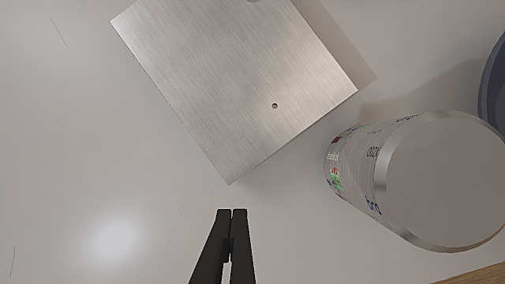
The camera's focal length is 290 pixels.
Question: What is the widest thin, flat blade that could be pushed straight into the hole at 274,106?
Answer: 0.4 cm

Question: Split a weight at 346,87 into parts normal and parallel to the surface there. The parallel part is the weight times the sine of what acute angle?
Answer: 0 deg

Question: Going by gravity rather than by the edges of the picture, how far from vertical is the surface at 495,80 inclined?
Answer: 48 deg

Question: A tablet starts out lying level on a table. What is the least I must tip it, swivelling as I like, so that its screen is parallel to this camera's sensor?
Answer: 2 deg

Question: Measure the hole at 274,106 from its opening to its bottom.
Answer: 0.7 cm

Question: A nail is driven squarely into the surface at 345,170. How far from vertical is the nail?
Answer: 90 deg

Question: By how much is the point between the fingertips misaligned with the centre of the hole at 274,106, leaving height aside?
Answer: 6.4 cm

